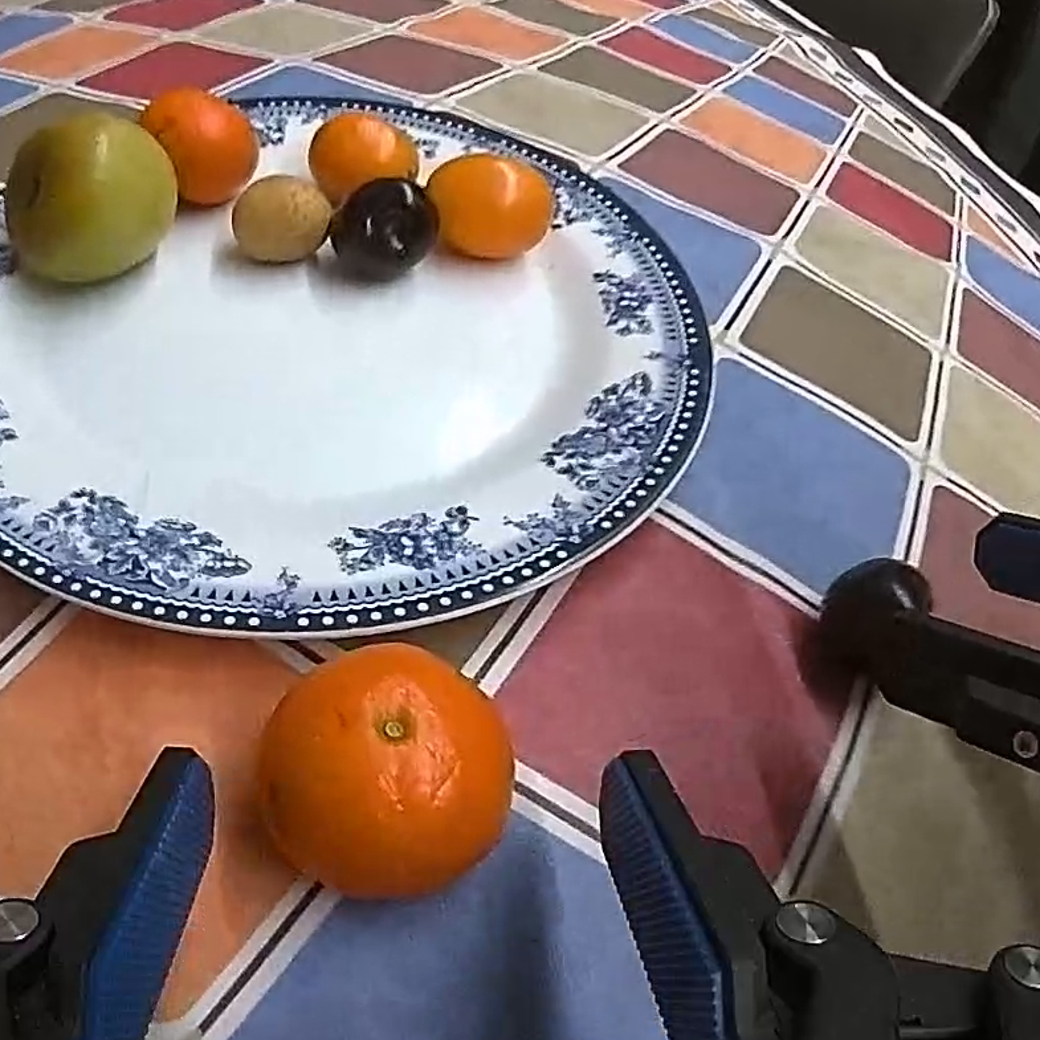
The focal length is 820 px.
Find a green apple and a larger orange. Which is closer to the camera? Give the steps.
Green apple: at (88, 196), depth ≈ 17.8 cm
Larger orange: at (386, 788), depth ≈ 10.9 cm
Comparison: 10.9 < 17.8
Closer: larger orange
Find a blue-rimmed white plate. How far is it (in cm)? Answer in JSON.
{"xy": [627, 282], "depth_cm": 21.6}
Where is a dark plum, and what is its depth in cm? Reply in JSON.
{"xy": [379, 225], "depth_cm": 20.2}
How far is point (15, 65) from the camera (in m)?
0.314
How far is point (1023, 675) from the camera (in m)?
0.105
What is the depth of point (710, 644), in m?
0.163
